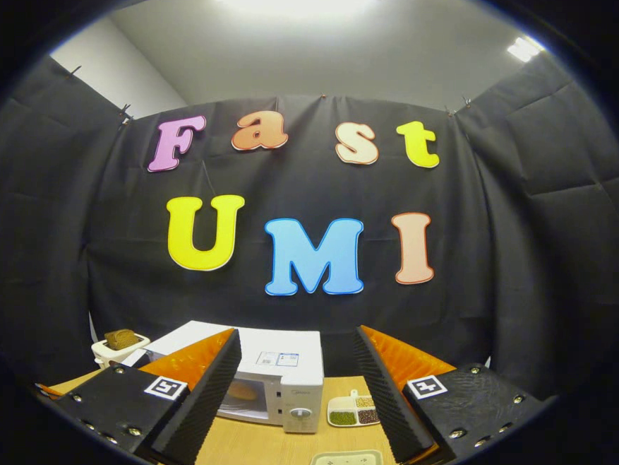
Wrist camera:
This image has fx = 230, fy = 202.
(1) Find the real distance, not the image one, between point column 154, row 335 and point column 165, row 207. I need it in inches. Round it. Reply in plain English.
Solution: Measured in 3D, the distance from point column 154, row 335 to point column 165, row 207 is 23 inches.
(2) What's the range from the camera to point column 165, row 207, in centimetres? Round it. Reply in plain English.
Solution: From where the picture was taken, point column 165, row 207 is about 75 centimetres away.
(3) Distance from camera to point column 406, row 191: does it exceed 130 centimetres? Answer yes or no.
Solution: No
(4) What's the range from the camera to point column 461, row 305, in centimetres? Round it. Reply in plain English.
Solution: From the lens, point column 461, row 305 is about 72 centimetres away.
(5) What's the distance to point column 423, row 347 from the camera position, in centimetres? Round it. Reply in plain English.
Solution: Point column 423, row 347 sits 71 centimetres from the camera.
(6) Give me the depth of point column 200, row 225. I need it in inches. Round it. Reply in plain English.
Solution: In camera coordinates, point column 200, row 225 has a depth of 30 inches.
